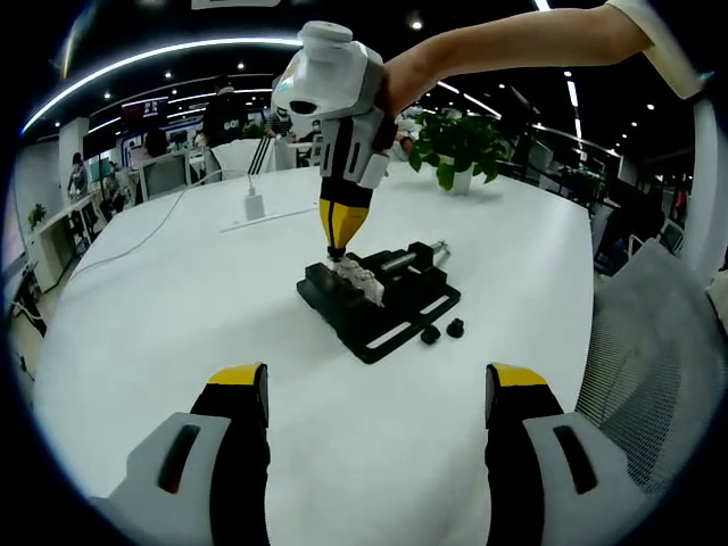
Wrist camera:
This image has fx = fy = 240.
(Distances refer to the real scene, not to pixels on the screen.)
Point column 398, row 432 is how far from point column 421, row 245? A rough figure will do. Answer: 22 centimetres
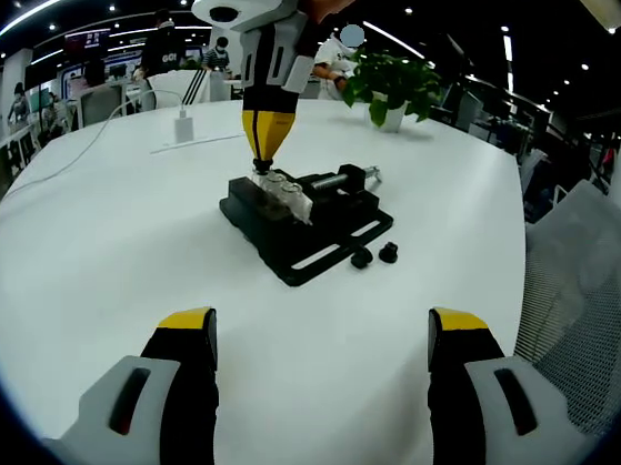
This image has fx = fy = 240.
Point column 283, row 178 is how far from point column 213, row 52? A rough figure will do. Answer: 457 centimetres
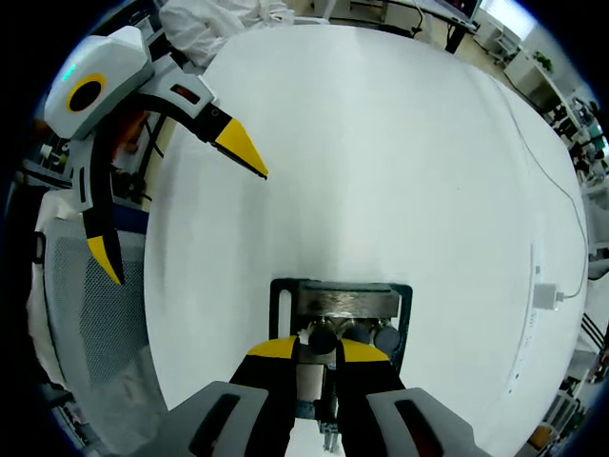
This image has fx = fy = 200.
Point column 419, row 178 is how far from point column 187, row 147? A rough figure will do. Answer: 29 centimetres
